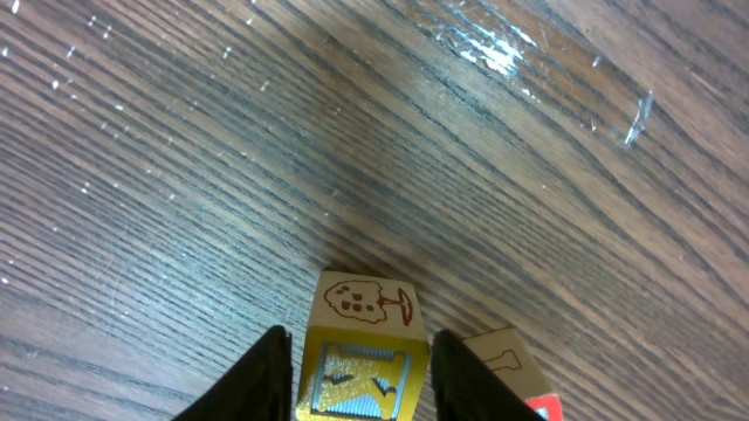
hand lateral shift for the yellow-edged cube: 1mm left
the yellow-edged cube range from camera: 91mm
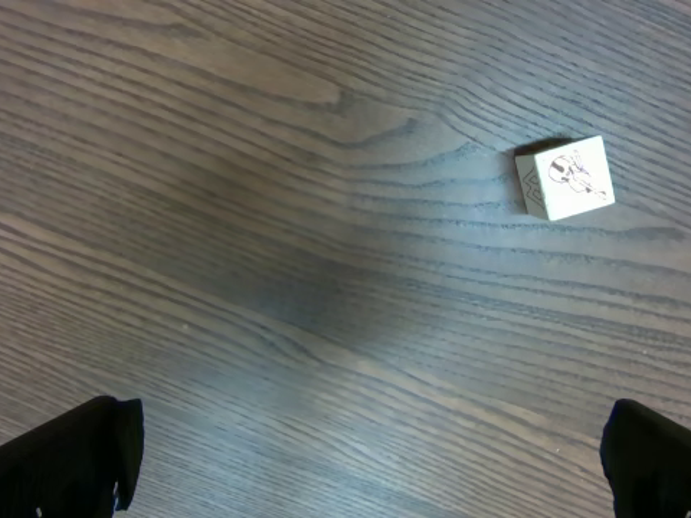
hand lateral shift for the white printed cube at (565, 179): 92mm right
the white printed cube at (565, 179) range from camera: 203mm
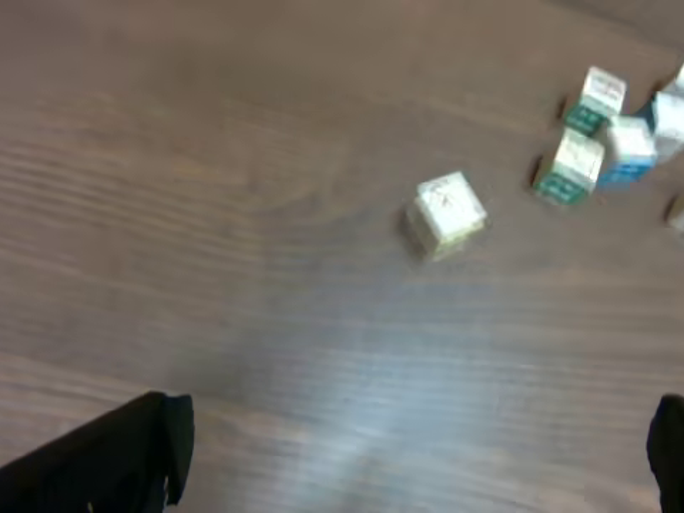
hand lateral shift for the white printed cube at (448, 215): 24mm right
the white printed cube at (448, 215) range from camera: 249mm
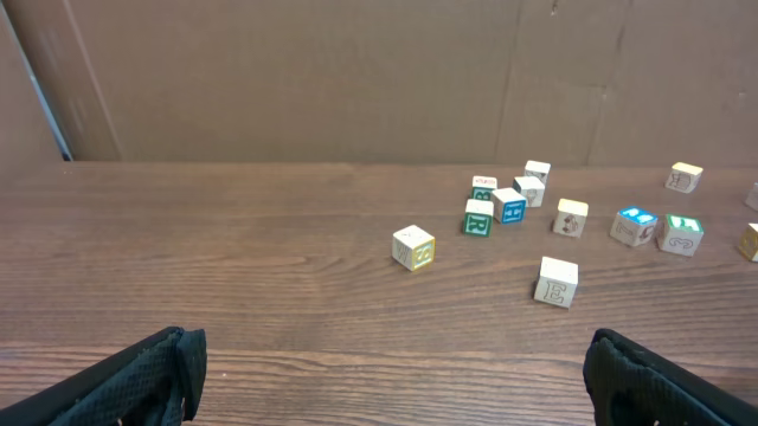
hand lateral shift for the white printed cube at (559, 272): 158mm right
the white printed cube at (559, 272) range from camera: 337mm
